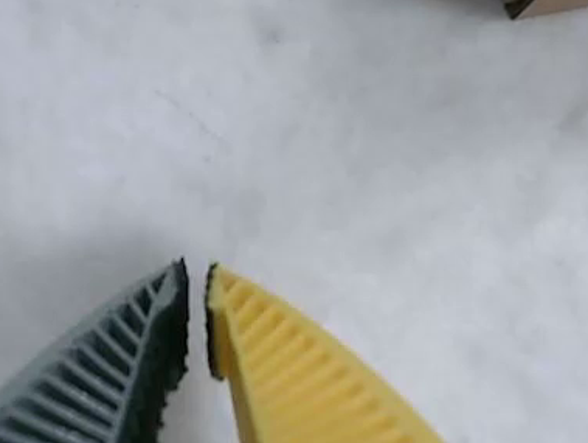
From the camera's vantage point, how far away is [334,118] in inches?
6.70

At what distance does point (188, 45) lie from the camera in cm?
17.5

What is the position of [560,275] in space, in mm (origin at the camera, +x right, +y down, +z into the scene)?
(59, 12, 163)

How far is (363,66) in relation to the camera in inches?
6.72

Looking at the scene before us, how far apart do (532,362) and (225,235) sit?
7.4 cm

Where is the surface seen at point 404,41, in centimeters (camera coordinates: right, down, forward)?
(2.7, -4.4, 17.0)

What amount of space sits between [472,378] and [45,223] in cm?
10.8

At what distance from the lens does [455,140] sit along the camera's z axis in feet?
0.549

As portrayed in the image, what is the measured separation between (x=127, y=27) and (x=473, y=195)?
3.77 inches

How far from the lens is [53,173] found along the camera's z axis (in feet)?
0.573

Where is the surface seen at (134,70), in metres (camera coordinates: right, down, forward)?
(-0.041, -0.039, 0.175)

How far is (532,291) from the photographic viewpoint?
163 mm

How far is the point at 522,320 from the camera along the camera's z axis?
0.163 m

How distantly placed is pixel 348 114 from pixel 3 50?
0.093m

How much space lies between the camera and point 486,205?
166 mm

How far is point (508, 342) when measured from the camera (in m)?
0.163

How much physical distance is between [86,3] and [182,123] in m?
0.042

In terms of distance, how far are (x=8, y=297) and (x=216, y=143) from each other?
6.5 cm
